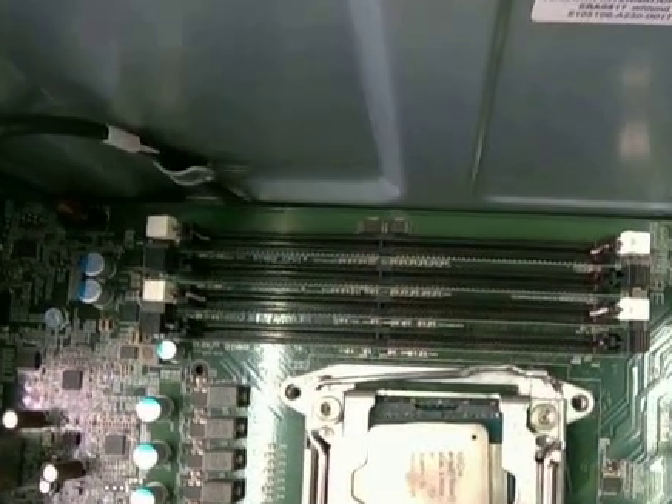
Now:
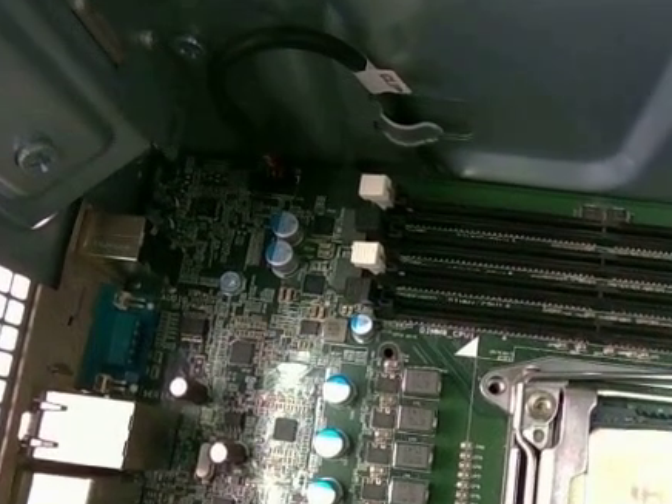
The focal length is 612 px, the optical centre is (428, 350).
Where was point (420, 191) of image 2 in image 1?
[213, 220]
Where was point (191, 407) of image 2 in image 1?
[32, 432]
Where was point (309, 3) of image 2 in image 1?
[28, 97]
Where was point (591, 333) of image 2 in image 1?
[375, 339]
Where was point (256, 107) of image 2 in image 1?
[36, 167]
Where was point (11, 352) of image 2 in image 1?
out of view
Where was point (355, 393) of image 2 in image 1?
[172, 408]
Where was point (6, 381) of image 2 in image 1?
out of view
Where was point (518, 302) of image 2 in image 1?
[310, 316]
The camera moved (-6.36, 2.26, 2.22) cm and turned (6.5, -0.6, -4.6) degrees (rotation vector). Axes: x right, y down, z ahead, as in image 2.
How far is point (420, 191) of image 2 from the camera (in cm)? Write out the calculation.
In image 1: (213, 220)
Lens distortion: small
Corrected for the turn = (213, 220) rotated by (-6.5, 0.6, 4.6) degrees = (232, 275)
Shift in x = 232 - 420 = -188 px
Pixels from centre = 232 - 428 = -196 px
Depth = (focal length * move right - pixels from centre * move ahead) / shift = (612 * (-6.36) - (-196) * 2.22) / (-188) = (-3892.32 - (-435.12)) / (-188) = -3457.2 / (-188) = 18.4 cm
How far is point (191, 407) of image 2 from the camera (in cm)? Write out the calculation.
In image 1: (32, 432)
Lens distortion: small
Corrected for the turn = (32, 432) rotated by (-6.5, 0.6, 4.6) degrees = (26, 471)
Shift in x = 26 - 191 = -165 px
Pixels from centre = 26 - 428 = -402 px
Depth = (focal length * move right - pixels from centre * move ahead) / shift = (612 * (-6.36) - (-402) * 2.22) / (-165) = (-3892.32 - (-892.44)) / (-165) = -2999.88 / (-165) = 18.2 cm
